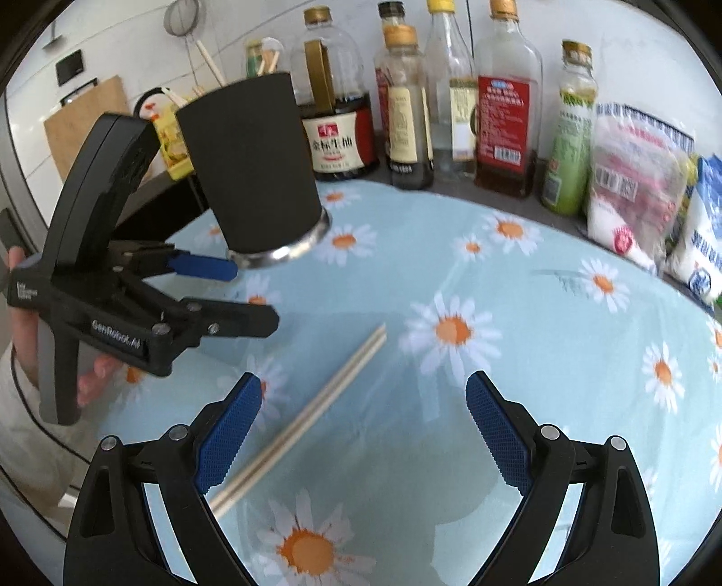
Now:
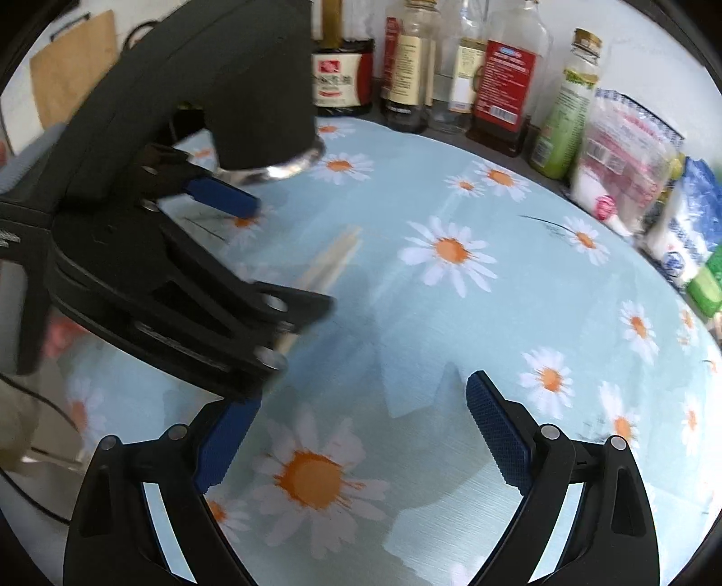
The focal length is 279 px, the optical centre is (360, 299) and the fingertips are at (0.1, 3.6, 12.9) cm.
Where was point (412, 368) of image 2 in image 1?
[404, 459]
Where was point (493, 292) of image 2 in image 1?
[498, 371]
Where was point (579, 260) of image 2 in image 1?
[596, 312]
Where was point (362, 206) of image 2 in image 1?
[364, 290]
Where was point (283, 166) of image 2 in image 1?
[293, 245]
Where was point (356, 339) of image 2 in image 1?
[352, 432]
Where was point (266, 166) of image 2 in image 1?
[274, 247]
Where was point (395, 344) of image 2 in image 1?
[389, 438]
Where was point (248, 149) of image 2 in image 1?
[253, 230]
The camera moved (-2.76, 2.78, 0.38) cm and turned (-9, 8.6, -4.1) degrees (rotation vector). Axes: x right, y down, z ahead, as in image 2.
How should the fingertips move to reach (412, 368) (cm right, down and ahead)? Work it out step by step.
Match in image 1: (404, 459)
Lens distortion: noticeable, but triangulation still works here
Without the rotation = (404, 459) rotated by (9, -8.6, 4.1) degrees = (351, 405)
Shift in x = 351 − 412 = -61 px
Pixels from centre = 351 − 360 = -9 px
Depth = (focal length × move right − pixels from centre × move ahead) ÷ shift = (279 × (-2.76) − (-9) × 0.38) ÷ (-61) = (-770.04 − (-3.42)) ÷ (-61) = -766.62 ÷ (-61) = 12.6 cm
Right of the camera = (x − centre x) × depth ÷ focal length = (412 − 360) × 12.6 ÷ 279 = 2.3 cm
Down from the camera = (y − centre y) × depth ÷ focal length = (368 − 299) × 12.6 ÷ 279 = 3.1 cm
Offset = (right, down, depth) − fingertips = (2.3, 3.1, 12.6) − (0.1, 3.6, 12.9) = (2.2, -0.5, -0.3) cm
Between the fingers? maybe
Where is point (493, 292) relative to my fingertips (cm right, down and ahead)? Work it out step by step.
Match in image 1: (498, 371)
Lens distortion: noticeable, but triangulation still works here
Without the rotation = (498, 371) rotated by (9, -8.6, 4.1) degrees = (443, 330)
Shift in x = 443 − 493 = -50 px
Pixels from centre = 443 − 360 = 83 px
Depth = (focal length × move right − pixels from centre × move ahead) ÷ shift = (279 × (-2.76) − 83 × 0.38) ÷ (-50) = (-770.04 − 31.54) ÷ (-50) = -801.58 ÷ (-50) = 16.0 cm
Right of the camera ≈ 8.3 cm
Down from the camera ≈ -0.5 cm
Offset = (right, down, depth) − fingertips = (8.3, -0.5, 16.0) − (0.1, 3.6, 12.9) = (8.2, -4.1, 3.1) cm
Between the fingers? no
